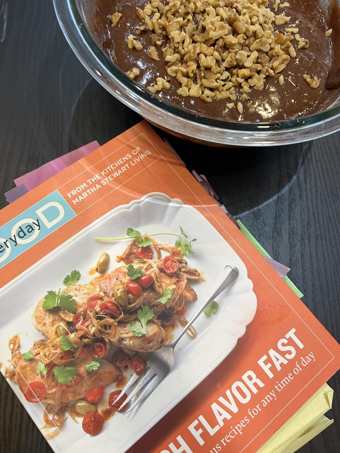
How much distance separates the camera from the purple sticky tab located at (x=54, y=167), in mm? 325 millimeters
